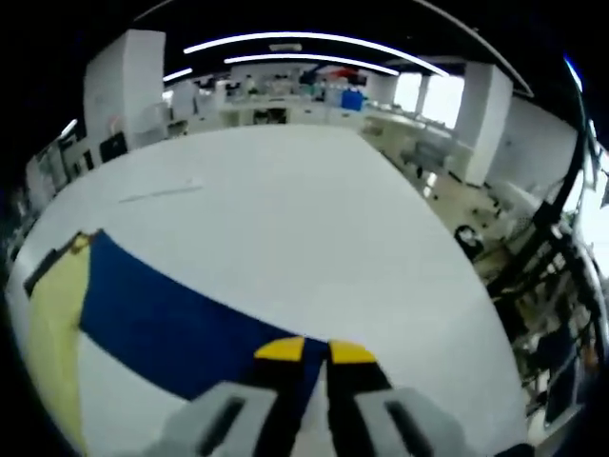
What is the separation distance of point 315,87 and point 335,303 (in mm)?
6148

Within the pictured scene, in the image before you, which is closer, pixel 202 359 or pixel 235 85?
pixel 202 359

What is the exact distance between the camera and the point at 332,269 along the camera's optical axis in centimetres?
21.8

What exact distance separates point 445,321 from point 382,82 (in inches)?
274.65

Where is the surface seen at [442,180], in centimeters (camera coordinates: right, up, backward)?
(213.3, 111.2, -263.7)

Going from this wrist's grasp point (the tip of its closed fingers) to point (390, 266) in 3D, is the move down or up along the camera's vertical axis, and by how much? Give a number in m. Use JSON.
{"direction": "up", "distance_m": 0.034}

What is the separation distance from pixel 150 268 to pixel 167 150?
0.661 metres

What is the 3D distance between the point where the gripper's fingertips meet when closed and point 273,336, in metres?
0.056

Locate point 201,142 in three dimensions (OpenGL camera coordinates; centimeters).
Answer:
(-42.5, 40.5, -59.9)

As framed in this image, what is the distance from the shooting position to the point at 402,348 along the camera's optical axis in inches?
6.07

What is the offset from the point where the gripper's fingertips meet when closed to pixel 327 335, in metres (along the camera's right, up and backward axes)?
(0.002, -0.021, -0.036)

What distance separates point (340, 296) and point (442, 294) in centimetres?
12.7

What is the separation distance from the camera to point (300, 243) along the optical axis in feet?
0.800

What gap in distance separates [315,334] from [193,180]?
0.395 m

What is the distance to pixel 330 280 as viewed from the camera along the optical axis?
0.207m

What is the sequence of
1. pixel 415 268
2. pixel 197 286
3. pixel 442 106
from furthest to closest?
pixel 442 106 > pixel 415 268 > pixel 197 286

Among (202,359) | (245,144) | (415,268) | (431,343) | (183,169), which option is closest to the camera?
(202,359)

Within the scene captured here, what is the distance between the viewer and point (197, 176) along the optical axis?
1.222 ft

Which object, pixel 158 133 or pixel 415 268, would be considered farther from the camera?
pixel 158 133

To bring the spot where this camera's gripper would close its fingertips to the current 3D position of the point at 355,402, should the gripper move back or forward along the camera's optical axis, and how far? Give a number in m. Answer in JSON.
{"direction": "back", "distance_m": 0.072}

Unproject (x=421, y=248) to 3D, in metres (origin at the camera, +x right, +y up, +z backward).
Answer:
(0.153, 0.000, -0.253)

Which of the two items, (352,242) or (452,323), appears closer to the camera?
(452,323)

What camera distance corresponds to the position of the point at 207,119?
1650 millimetres

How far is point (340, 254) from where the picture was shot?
235 mm

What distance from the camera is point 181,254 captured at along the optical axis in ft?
0.709

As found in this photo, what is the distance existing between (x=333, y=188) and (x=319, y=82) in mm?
6207

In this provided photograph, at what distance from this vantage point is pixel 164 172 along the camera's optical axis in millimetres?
404
